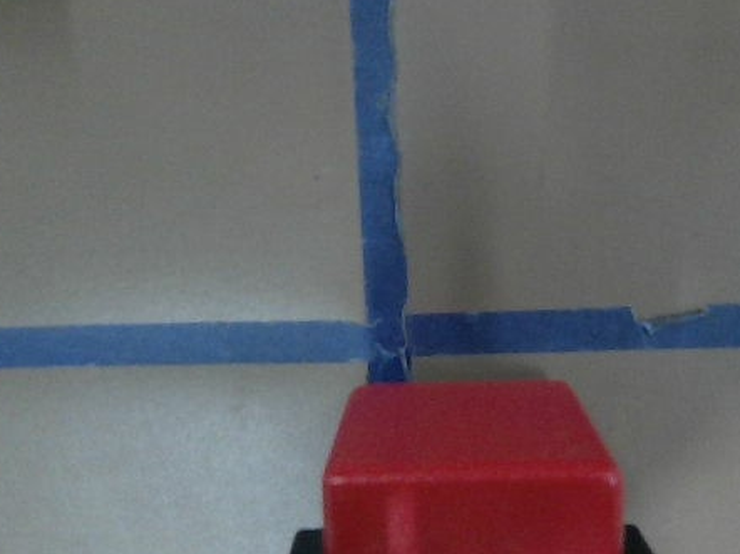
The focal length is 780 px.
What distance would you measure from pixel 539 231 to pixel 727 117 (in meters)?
0.045

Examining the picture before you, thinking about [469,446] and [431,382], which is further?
[431,382]

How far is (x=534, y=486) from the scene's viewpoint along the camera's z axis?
0.126m

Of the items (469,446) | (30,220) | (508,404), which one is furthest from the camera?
(30,220)

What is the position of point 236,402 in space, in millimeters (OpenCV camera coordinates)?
(-31, 29, 183)

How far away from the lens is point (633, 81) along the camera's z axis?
0.161 meters

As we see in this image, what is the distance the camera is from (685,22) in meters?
0.158

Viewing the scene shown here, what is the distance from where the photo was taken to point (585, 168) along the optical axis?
0.165m

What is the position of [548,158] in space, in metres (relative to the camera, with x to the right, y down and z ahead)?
(0.038, -0.026, 0.166)

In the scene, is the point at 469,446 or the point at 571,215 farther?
the point at 571,215

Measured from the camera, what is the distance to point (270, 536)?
0.188 meters

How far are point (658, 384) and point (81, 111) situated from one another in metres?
0.142

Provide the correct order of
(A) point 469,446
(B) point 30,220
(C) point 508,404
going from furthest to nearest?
(B) point 30,220, (C) point 508,404, (A) point 469,446

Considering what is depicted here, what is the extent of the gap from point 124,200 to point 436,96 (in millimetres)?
73

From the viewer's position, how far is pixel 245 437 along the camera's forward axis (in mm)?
184

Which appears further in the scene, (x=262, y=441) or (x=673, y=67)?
(x=262, y=441)

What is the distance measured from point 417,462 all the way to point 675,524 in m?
0.081

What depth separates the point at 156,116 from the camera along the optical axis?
17.4 cm

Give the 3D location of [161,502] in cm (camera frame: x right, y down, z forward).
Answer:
(-5.0, 5.5, 18.9)

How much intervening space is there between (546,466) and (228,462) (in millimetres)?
86

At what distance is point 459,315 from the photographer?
0.570ft

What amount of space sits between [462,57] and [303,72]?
3.4 cm

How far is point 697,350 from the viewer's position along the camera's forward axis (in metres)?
0.169
